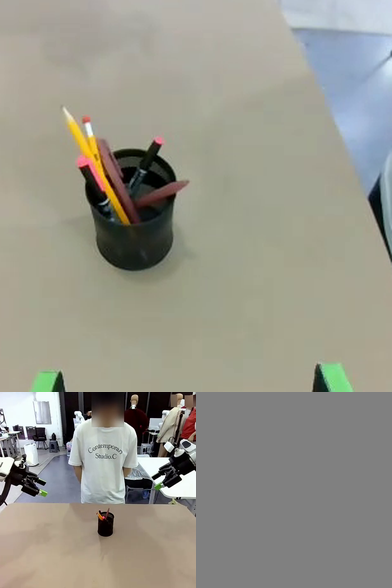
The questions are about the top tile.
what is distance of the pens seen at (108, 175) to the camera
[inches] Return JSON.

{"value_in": 16.5}

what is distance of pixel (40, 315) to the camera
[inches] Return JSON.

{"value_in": 17.1}

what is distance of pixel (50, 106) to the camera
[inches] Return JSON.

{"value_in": 23.0}

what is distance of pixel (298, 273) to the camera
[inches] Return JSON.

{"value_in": 19.1}

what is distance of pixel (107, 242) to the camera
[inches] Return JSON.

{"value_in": 17.3}

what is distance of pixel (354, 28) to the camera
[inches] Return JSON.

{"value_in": 89.7}

